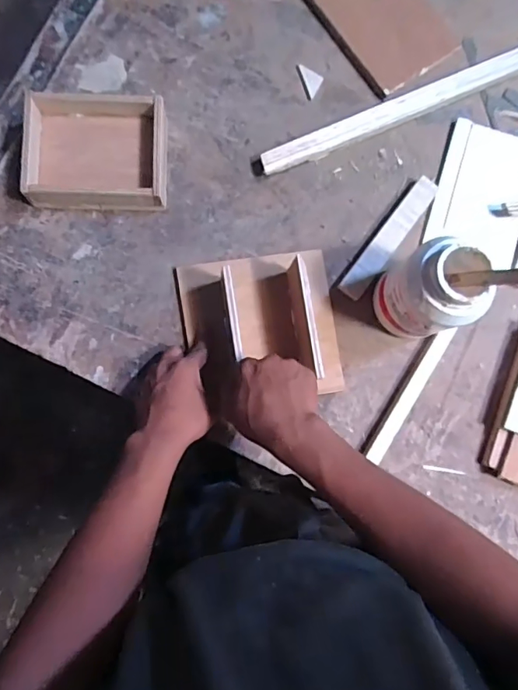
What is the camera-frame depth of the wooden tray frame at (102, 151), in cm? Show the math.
Edge pixels: (22, 149), (167, 149)
Real size parallel to the image plane ≈ 17.8 cm
Apparent size = 167 - 22 = 145 px
Focal length ≈ 490 px
Distance = focal length * real size / apparent size = 490 * 17.8 / 145 = 60.2 cm
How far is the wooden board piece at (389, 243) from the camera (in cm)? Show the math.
Edge pixels: (431, 180), (345, 295)
Real size parallel to the image plane ≈ 18.5 cm
Apparent size = sqrt((431 - 345)^2 + (295 - 180)^2) = 144 px
Distance = focal length * real size / apparent size = 490 * 18.5 / 144 = 63.0 cm
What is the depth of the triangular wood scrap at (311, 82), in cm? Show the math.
Edge pixels: (299, 64), (312, 100)
Real size parallel to the image plane ≈ 5.1 cm
Apparent size = sqrt((312 - 299)^2 + (100 - 64)^2) = 38 px
Distance = focal length * real size / apparent size = 490 * 5.1 / 38 = 65.8 cm
